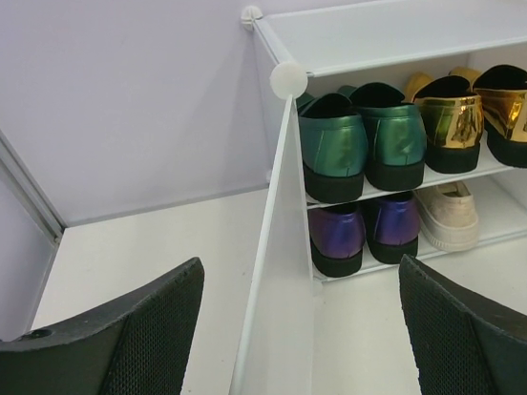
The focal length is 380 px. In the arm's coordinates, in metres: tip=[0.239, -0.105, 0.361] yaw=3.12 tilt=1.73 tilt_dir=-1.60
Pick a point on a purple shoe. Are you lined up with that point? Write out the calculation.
Purple shoe: at (336, 225)
Where the gripper would land, going straight down: below the picture
Error right in the picture ≈ 0.033 m
Error up in the picture ≈ 0.280 m
Picture right, in the arm's axes = (cos(yaw), sin(yaw)) = (cos(3.12), sin(3.12)) = (-1.000, 0.022)
Picture up, in the arm's axes = (-sin(yaw), cos(yaw)) = (-0.022, -1.000)
Move = error right × picture right + error up × picture up = 0.033 × (-1.000, 0.022) + 0.280 × (-0.022, -1.000) = (-0.039, -0.279) m
New position = tip + move = (0.239, -0.105) + (-0.039, -0.279) = (0.200, -0.384) m
Length of the move = √((-0.039)² + (-0.279)²) = 0.282 m
Lined up (within 0.02 m)? 0.282 ≥ 0.02, so no
